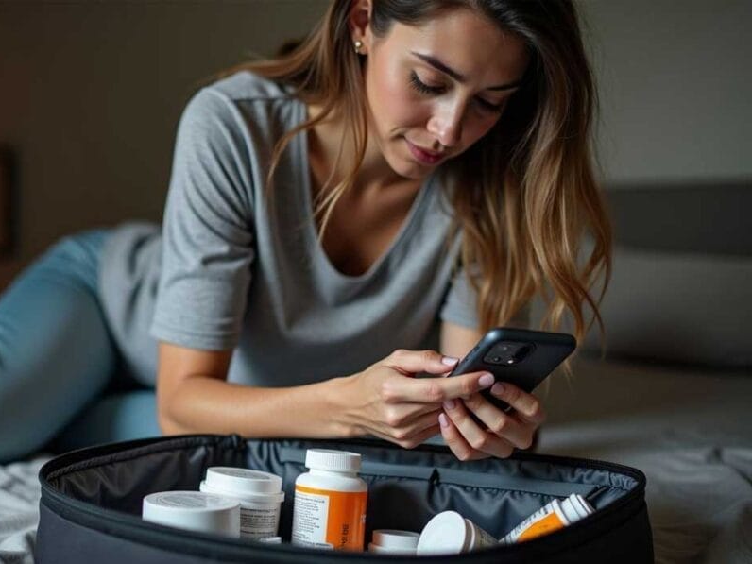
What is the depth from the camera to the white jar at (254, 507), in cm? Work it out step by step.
Edges: (199, 489), (282, 489)
Physical size across the line of sight: about 7.4 cm
Size in the image = 282 - 199 = 83 px
Focal length: about 960 px
Depth = focal length * physical size / size in the image = 960 * 7.4 / 83 = 85.6 cm
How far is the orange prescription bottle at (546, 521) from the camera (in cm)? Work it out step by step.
Edges: (498, 541), (589, 503)
Physical size across the line of sight: about 8.0 cm
Size in the image = sqrt((589 - 498)^2 + (541 - 503)^2) = 99 px
Depth = focal length * physical size / size in the image = 960 * 8.0 / 99 = 77.6 cm
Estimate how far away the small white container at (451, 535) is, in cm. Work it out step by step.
Edges: (417, 545), (497, 540)
Physical size across the line of sight: about 6.6 cm
Size in the image = sqrt((497 - 417)^2 + (545 - 540)^2) = 80 px
Depth = focal length * physical size / size in the image = 960 * 6.6 / 80 = 79.2 cm
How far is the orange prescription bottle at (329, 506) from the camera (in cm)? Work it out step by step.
Edges: (334, 449), (334, 550)
Physical size across the line of sight: about 8.8 cm
Size in the image = 550 - 449 = 101 px
Depth = focal length * physical size / size in the image = 960 * 8.8 / 101 = 83.6 cm
